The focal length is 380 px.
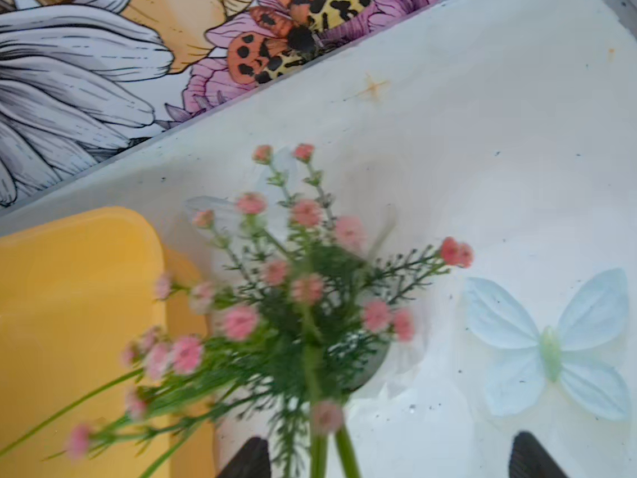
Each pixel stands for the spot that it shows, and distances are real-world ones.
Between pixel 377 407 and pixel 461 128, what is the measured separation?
209mm

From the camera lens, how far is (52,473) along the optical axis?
317mm

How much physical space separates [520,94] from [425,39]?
10.2cm

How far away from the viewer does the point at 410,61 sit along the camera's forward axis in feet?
1.085

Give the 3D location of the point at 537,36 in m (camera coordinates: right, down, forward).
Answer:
(0.189, -0.163, 0.295)

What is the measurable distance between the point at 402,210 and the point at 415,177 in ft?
0.093

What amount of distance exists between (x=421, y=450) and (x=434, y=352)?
0.057 meters

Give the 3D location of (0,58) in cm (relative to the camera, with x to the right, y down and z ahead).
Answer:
(-23.8, -13.0, 33.8)

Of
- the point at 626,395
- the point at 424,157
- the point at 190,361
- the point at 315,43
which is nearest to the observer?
the point at 190,361

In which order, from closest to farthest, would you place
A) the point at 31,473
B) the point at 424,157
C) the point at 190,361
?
the point at 190,361, the point at 424,157, the point at 31,473

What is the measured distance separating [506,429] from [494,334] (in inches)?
2.13

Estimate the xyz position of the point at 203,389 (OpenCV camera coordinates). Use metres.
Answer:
(-0.042, 0.054, 0.155)

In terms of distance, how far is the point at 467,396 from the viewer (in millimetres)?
232

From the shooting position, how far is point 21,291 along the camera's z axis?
350 millimetres

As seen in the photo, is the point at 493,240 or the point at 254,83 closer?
the point at 493,240

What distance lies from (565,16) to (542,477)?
0.359 meters

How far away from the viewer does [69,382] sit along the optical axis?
334mm

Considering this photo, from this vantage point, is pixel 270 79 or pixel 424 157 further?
pixel 270 79

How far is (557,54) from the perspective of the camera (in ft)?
0.933

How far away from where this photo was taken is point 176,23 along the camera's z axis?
1.110ft

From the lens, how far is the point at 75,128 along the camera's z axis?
0.406m

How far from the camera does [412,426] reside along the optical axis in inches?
9.40

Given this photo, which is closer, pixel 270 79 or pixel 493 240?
pixel 493 240
